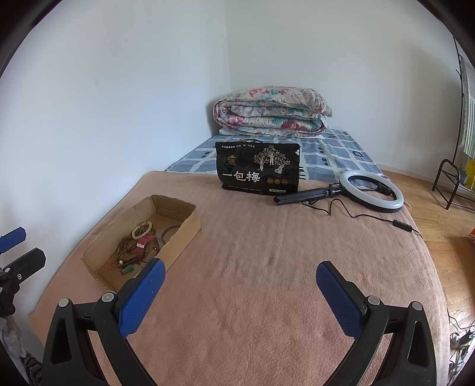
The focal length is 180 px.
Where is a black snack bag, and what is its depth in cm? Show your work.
Location: (259, 168)
Edges: (216, 166), (299, 169)
Span in pixels = √((299 − 216)² + (169 − 166)²) = 83 px
Actual span ≈ 23.5 cm
Depth = focal length × actual span / span in pixels = 180 × 23.5 / 83 = 51.0 cm
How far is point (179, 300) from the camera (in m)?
0.277
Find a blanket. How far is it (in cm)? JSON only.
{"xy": [281, 111], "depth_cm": 98.7}
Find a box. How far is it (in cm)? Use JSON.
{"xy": [164, 210], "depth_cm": 46.5}
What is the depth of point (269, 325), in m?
0.236
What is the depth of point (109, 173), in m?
0.507
